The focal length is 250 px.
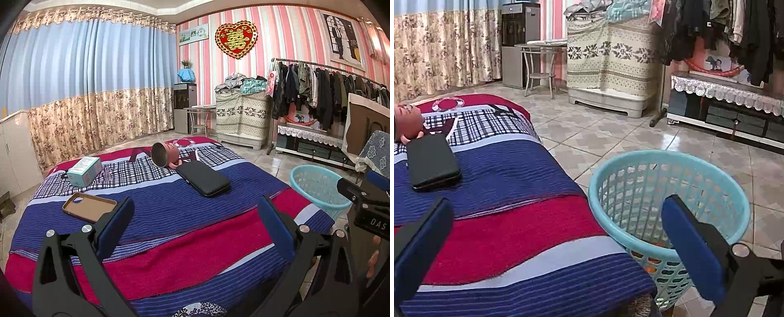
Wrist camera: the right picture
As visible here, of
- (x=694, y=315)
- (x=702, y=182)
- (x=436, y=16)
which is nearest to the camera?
(x=702, y=182)

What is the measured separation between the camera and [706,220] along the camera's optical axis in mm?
427

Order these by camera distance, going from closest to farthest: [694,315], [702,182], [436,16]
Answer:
[702,182]
[694,315]
[436,16]

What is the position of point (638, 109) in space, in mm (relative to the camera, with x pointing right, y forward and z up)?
(413, 2059, 399)

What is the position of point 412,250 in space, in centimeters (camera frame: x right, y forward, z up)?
(-5.3, 6.2, -3.1)

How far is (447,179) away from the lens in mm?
320

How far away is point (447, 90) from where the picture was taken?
8.136 feet

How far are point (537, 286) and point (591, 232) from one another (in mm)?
89

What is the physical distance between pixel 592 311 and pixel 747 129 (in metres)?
1.957

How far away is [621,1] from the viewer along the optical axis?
1.727m

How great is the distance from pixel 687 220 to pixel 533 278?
0.179m

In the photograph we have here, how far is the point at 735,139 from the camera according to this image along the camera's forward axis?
1772mm

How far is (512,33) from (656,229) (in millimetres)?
2811

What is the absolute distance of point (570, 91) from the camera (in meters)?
2.294

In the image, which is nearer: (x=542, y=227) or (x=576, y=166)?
(x=542, y=227)

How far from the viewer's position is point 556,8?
2.490m

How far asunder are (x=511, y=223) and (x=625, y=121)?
1.811 metres

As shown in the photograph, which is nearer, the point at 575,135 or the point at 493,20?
the point at 575,135

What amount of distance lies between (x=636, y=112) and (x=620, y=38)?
0.618 meters

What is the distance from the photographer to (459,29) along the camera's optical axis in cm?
228.8

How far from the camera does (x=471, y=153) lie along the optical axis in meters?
0.393

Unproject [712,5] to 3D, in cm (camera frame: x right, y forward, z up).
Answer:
(91.1, 139.6, 102.0)

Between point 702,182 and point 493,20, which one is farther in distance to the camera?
point 493,20
